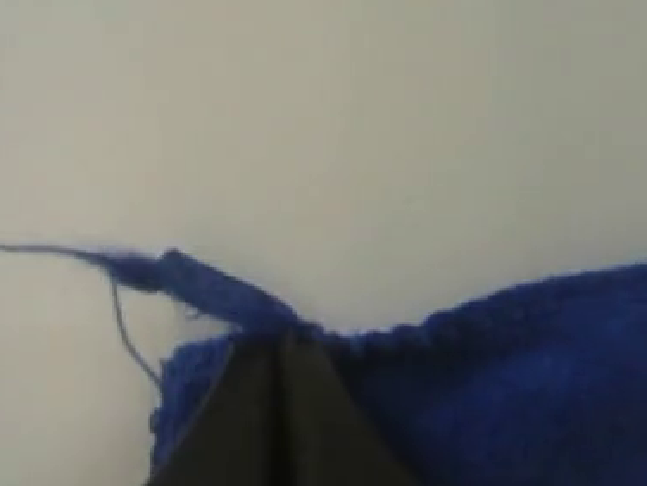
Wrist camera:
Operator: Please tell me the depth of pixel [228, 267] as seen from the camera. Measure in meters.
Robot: about 0.134 m
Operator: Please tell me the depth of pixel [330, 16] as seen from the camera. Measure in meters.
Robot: about 0.136 m
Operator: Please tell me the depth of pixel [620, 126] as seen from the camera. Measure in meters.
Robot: about 0.135 m
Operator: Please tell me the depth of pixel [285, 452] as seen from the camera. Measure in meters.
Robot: about 0.094 m
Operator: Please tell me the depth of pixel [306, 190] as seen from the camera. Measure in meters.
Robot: about 0.135 m
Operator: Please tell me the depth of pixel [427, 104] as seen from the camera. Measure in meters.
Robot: about 0.135 m
